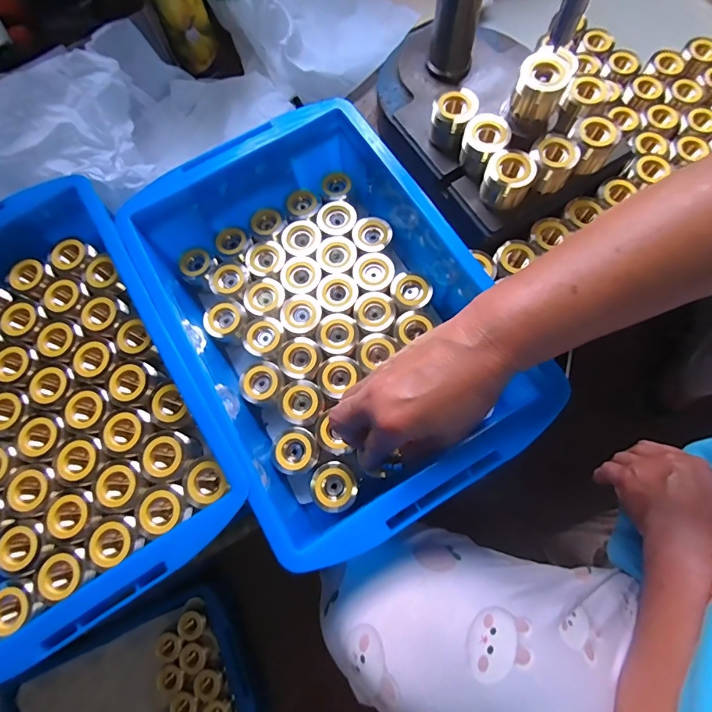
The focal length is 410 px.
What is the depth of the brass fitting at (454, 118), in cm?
38.8
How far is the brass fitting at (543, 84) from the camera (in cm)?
35.1
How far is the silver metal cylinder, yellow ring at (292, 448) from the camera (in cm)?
36.9
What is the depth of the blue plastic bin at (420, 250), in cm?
36.7
